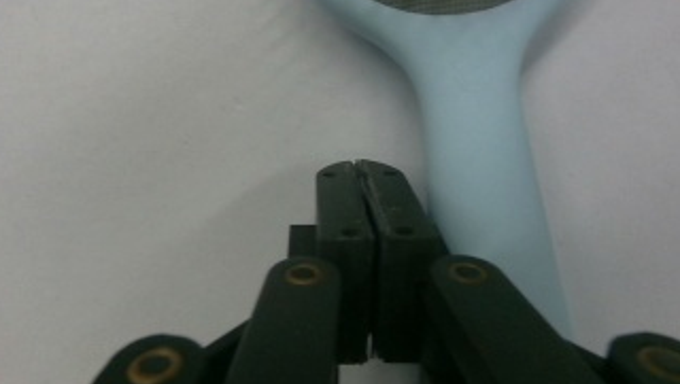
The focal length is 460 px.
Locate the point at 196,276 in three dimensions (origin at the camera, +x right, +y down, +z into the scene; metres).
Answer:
(-0.036, 0.021, 0.114)

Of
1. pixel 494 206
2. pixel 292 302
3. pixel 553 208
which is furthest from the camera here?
pixel 553 208

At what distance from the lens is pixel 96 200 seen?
0.389ft

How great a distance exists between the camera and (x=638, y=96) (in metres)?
0.109

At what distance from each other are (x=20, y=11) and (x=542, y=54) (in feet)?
0.472

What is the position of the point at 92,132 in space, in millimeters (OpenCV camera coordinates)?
(-67, -16, 121)

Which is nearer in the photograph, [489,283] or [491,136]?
[489,283]

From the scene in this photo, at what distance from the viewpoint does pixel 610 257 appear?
0.350 feet

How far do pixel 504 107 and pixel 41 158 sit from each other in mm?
119

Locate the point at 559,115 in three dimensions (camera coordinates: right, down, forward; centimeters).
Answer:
(5.2, -1.8, 11.0)

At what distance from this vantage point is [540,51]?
0.112 meters

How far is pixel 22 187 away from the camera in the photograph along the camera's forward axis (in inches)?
4.75

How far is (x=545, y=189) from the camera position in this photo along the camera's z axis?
0.109 metres

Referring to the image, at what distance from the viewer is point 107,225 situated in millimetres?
118

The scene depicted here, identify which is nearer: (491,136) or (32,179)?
(491,136)

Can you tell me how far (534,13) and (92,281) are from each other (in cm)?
12.4

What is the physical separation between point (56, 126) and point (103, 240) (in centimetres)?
3.5

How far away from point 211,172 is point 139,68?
0.119 feet

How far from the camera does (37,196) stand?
4.73 inches

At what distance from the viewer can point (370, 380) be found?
10.8 cm

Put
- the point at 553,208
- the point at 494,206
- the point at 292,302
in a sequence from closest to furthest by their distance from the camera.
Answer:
the point at 292,302, the point at 494,206, the point at 553,208
